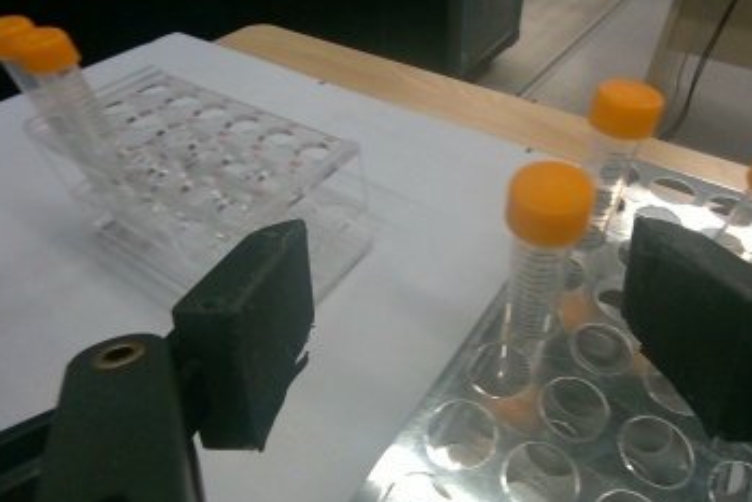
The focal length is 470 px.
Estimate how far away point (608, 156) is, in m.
0.151
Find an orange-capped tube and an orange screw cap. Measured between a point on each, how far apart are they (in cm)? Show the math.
Orange-capped tube: pixel (550, 190), depth ≈ 11.0 cm
Orange screw cap: pixel (46, 52), depth ≈ 18.8 cm
Gap in the image plane ≈ 19.6 cm
Depth gap = 18.8 − 11.0 = 7.8 cm
Total distance = √(gap in the image plane² + depth gap²) = √(19.6² + 7.8²) = 21.1 cm
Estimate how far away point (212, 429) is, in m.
0.075
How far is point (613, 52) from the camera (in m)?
2.118
